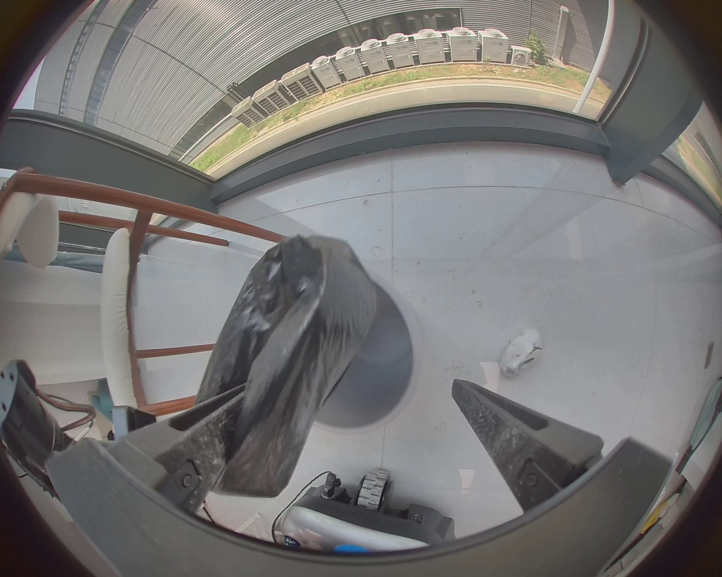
1. From this vantage point, how far off is the spot at pixel (416, 256)? No need to be exact. Answer in a sentence.
Relative to the camera, the spot at pixel (416, 256) sits at a depth of 43 cm.
2. Estimate how far from the lens the spot at pixel (326, 223) is. No need to be exact. Answer in a sentence.
By my estimate, the spot at pixel (326, 223) is 52 cm from the camera.
3. For this image, determine the depth of the spot at pixel (509, 257). No need to be exact. Answer in a sentence.
The camera is separated from the spot at pixel (509, 257) by 36 cm.
4. Could you estimate how far the spot at pixel (356, 144) is from the camera? No need to be exact. Answer in a sentence.
The range from the camera to the spot at pixel (356, 144) is 45 cm.
5. What is the depth separation between the spot at pixel (416, 396) and the spot at pixel (298, 188), the farther of the two? No need to be exact. Answer in a sentence.
The additional distance from the camera to the spot at pixel (298, 188), beyond the spot at pixel (416, 396), is 15 cm.
